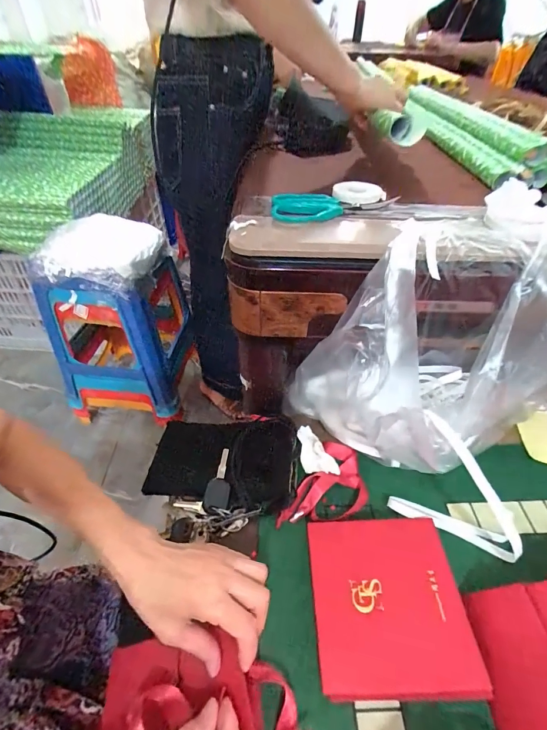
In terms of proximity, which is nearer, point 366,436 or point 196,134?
point 366,436

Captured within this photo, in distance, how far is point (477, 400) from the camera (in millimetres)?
325

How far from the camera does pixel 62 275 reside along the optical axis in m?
0.795

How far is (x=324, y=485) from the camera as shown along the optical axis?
0.434 m

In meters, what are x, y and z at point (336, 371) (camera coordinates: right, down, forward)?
(0.072, 0.008, 0.402)

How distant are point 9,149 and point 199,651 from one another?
1.659 meters

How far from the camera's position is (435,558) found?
355 millimetres

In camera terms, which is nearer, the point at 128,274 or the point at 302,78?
the point at 302,78

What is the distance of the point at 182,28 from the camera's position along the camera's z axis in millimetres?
586

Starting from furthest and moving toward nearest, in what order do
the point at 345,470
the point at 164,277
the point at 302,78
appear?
1. the point at 164,277
2. the point at 302,78
3. the point at 345,470

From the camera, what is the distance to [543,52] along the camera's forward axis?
3.890 feet

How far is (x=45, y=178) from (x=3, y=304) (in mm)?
456

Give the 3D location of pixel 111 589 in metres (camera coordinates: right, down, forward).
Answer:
(-0.220, 0.304, 0.471)

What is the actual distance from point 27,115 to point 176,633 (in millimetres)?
1717

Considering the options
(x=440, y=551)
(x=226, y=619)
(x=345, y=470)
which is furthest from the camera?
(x=345, y=470)

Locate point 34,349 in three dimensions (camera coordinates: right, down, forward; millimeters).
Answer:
(-952, -62, 1386)

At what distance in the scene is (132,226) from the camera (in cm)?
87.3

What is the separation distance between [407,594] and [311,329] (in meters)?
0.295

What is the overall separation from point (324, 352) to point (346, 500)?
7.63 inches

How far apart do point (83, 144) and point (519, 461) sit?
163.5cm

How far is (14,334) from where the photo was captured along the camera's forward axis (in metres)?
1.324

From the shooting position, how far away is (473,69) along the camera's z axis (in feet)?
5.539

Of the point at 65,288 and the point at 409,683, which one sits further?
the point at 65,288
